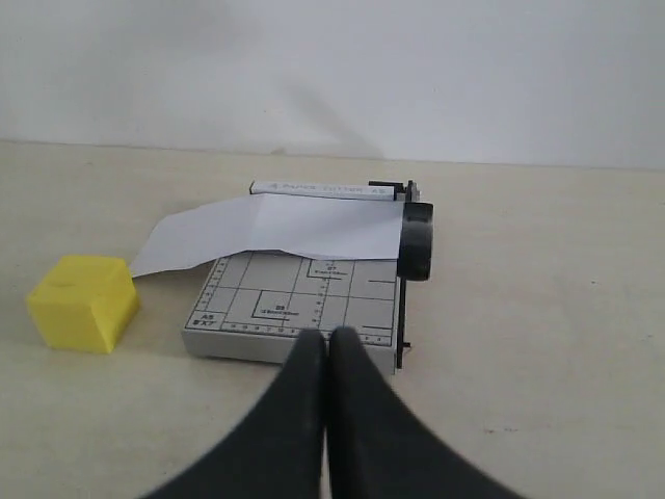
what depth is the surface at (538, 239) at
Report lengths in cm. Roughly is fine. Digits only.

56

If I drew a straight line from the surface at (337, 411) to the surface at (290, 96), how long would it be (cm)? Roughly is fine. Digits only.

63

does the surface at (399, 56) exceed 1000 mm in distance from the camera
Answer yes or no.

No

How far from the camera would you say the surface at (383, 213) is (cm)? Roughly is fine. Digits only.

55

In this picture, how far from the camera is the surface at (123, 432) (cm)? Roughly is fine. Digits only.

40

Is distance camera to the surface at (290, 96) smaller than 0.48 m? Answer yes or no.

No

